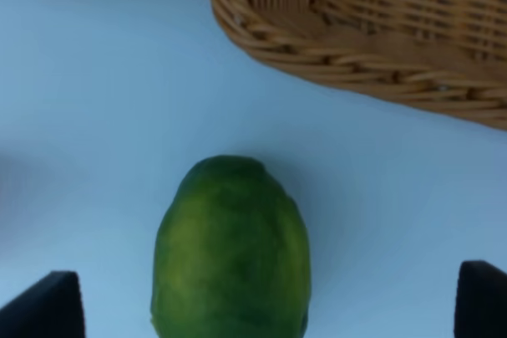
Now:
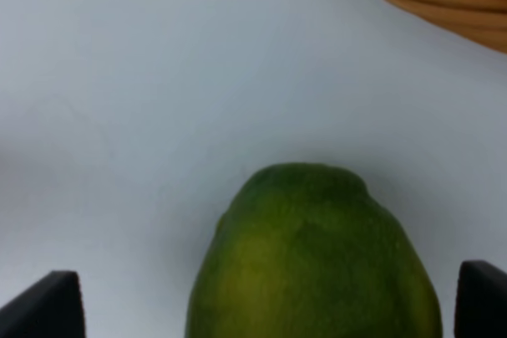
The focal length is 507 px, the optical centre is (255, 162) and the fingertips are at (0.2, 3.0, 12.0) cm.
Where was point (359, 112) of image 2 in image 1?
[269, 124]
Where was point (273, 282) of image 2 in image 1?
[201, 223]
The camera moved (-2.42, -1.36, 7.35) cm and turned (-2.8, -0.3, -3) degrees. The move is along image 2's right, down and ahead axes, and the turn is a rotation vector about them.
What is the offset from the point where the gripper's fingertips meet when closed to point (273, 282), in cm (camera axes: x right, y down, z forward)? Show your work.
Match in image 1: (201, 223)
Lens distortion: small
Without the rotation = (201, 223) rotated by (2.8, 0.3, 3) degrees = (201, 195)
Shift in y = 195 - 282 = -87 px
Pixels from centre = 195 - 162 = 33 px
Depth = (focal length · move down - pixels from centre · move ahead) / shift = (507 · (-1.36) - 33 · 7.35) / (-87) = (-689.52 - 242.55) / (-87) = -932.07 / (-87) = 10.7 cm
Right of the camera = (x - centre x) · depth / focal length = (273 - 255) · 10.7 / 507 = 0.4 cm
Down from the camera = (y - centre y) · depth / focal length = (282 - 162) · 10.7 / 507 = 2.5 cm
Offset = (right, down, depth) - fingertips = (0.4, 2.5, 10.7) - (0.2, 3.0, 12.0) = (0.2, -0.5, -1.3) cm
If I closed now, would that point be between the fingertips? yes
